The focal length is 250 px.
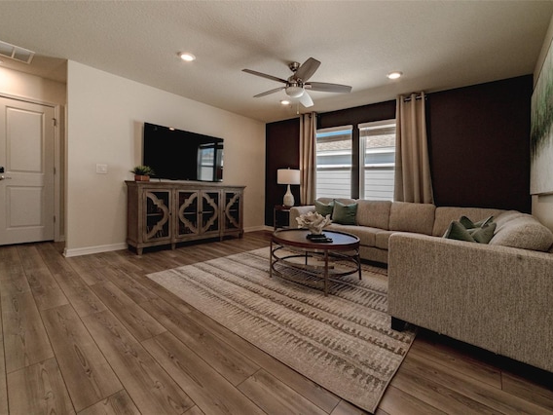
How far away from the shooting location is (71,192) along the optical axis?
10.5ft

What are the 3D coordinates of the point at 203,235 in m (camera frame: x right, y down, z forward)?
(-1.19, 0.46, 4.12)

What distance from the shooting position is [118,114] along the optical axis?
3538 mm

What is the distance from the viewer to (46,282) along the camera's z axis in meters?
2.36

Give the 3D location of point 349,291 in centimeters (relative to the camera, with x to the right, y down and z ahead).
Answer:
(68, 79, 235)

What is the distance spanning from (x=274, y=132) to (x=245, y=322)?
4.64 meters

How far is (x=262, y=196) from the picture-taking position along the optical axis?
581 cm

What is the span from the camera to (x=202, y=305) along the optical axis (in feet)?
6.59

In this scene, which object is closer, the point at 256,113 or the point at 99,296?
the point at 99,296

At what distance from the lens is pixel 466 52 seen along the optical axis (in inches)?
104

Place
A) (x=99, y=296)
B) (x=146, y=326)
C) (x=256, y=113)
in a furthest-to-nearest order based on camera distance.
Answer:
1. (x=256, y=113)
2. (x=99, y=296)
3. (x=146, y=326)

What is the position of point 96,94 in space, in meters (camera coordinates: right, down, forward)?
(-2.39, -1.49, 3.32)

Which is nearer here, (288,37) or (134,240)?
(288,37)

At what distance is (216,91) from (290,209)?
2201 mm

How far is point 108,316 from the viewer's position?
1.79m

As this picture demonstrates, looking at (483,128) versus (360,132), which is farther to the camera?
(360,132)

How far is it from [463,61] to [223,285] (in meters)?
3.58

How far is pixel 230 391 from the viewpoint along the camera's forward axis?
1164 mm

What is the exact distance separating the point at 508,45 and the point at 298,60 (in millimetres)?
2087

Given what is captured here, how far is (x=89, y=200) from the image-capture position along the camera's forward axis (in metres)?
3.35

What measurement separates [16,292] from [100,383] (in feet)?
5.43

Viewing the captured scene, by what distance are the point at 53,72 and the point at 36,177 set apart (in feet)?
5.09

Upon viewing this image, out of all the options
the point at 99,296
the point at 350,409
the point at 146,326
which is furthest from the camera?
the point at 99,296
